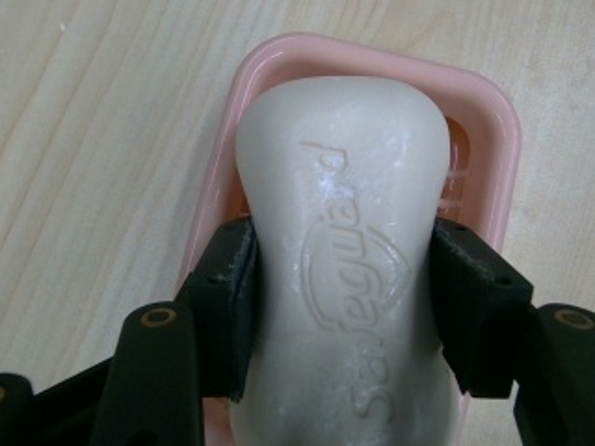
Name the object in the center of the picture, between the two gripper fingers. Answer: A white bar of soap
What's the spatial distance between the surface at (417, 244) and the pink soap dish near (493, 140)? Reply in plain English. Answer: The segment joining the surface at (417, 244) and the pink soap dish near (493, 140) has a length of 5.4 cm.
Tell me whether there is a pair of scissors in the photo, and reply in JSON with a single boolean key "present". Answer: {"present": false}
Estimate depth: the pink soap dish near (493, 140). Reply in plain English. Answer: The distance from the camera to the pink soap dish near (493, 140) is 11.4 cm.
How far does the surface at (417, 244) lie from the point of view of this shot? Reply in plain English. Answer: Along the camera's viewing axis, the surface at (417, 244) is 8.1 cm out.
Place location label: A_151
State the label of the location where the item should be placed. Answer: A_151
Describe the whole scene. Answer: A black two-fingered gripper is closed around a white bar of soap embossed with the word Safeguard. The soap is in or just above a pink soap dish with an orange-brown area inside it. The dish rests on a light wood-grain surface.
